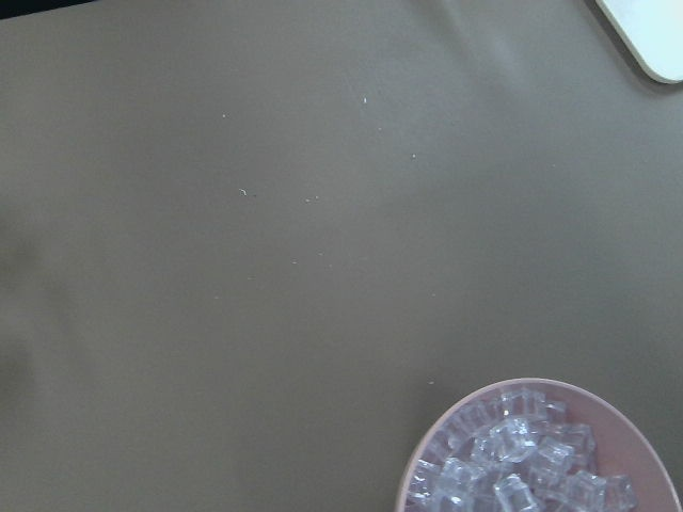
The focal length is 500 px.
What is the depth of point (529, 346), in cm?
45.7
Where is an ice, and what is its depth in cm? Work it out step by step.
Position in the image: (515, 445)
Edge pixels: (505, 419), (519, 461)
Apparent size = √((519 − 505)² + (461 − 419)²) = 44 px
Physical size ≈ 3.2 cm
Depth = focal length × physical size ÷ apparent size = 500 × 3.2 ÷ 44 = 36.4 cm
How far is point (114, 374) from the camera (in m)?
0.397
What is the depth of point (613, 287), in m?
0.491
